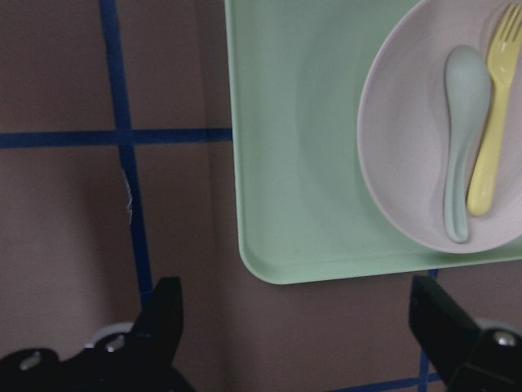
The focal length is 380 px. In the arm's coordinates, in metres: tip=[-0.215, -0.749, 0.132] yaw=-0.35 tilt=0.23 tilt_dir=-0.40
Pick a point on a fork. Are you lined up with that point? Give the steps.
Fork: at (504, 48)
Where the gripper would land: (248, 212)
Offset right in the picture ≈ 0.195 m
Offset up in the picture ≈ 0.115 m
Picture right, in the arm's axes = (cos(yaw), sin(yaw)) = (cos(-0.35), sin(-0.35)) = (0.939, -0.343)
Picture up, in the arm's axes = (-sin(yaw), cos(yaw)) = (0.343, 0.939)
Move = offset right * picture right + offset up * picture up = 0.195 * (0.939, -0.343) + 0.115 * (0.343, 0.939) = (0.223, 0.041) m
Target = tip + move = (-0.215, -0.749) + (0.223, 0.041) = (0.008, -0.708) m
Distance to move = sqrt(0.223^2 + 0.041^2) = 0.227 m
Lined up (within 0.02 m)? 0.227 >= 0.02, so no
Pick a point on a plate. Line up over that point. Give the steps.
Plate: at (403, 126)
Where the gripper would land: (248, 212)
Offset right in the picture ≈ 0.118 m
Offset up in the picture ≈ 0.059 m
Picture right, in the arm's axes = (cos(yaw), sin(yaw)) = (cos(-0.35), sin(-0.35)) = (0.939, -0.343)
Picture up, in the arm's axes = (-sin(yaw), cos(yaw)) = (0.343, 0.939)
Move = offset right * picture right + offset up * picture up = 0.118 * (0.939, -0.343) + 0.059 * (0.343, 0.939) = (0.131, 0.015) m
Target = tip + move = (-0.215, -0.749) + (0.131, 0.015) = (-0.084, -0.734) m
Distance to move = sqrt(0.131^2 + 0.015^2) = 0.132 m
Lined up before moving (within 0.02 m)? 0.132 >= 0.02, so no
